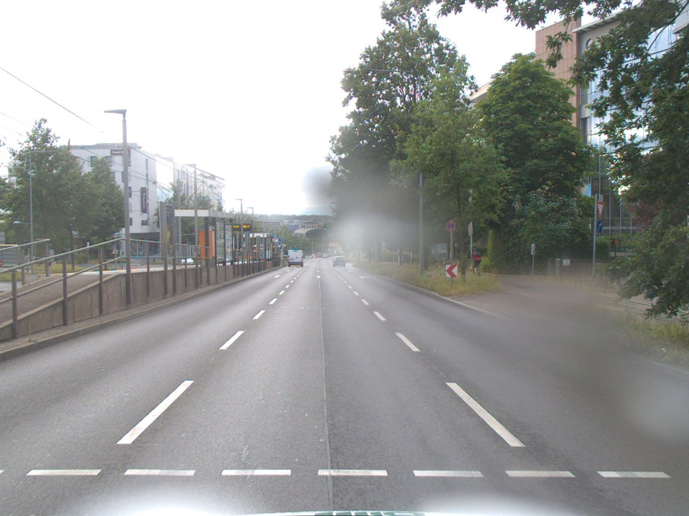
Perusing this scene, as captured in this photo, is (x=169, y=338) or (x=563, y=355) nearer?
(x=563, y=355)

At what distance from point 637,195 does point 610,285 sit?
1850mm

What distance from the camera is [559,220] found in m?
42.8

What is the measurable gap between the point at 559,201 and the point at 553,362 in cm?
3393

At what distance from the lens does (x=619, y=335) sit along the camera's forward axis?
42.2ft

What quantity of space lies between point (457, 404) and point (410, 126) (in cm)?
3124

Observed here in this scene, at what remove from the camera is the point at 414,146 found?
30630 millimetres

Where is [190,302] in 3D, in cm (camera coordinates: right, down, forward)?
(-518, 143, 2329)

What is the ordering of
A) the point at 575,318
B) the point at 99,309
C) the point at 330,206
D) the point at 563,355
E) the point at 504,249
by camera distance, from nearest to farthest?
the point at 563,355
the point at 99,309
the point at 575,318
the point at 504,249
the point at 330,206

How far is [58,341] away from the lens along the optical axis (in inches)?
480

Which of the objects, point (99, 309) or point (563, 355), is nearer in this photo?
point (563, 355)

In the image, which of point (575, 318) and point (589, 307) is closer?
point (575, 318)

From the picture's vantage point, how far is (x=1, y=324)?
11699mm

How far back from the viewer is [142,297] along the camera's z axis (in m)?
20.5

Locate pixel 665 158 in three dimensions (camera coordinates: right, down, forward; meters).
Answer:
(5.10, -1.51, 11.15)

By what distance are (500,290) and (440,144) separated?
21.9ft

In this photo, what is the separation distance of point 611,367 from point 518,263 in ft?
116

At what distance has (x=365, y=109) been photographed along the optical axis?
37.6 m

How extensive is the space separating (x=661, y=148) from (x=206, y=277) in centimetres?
2363

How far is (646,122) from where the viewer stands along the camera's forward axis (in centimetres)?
1263

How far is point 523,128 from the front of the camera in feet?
138

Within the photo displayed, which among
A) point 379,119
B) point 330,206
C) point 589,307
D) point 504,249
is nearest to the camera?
point 589,307

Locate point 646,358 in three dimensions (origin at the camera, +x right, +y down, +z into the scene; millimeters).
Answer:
(4587, 1457, 10646)
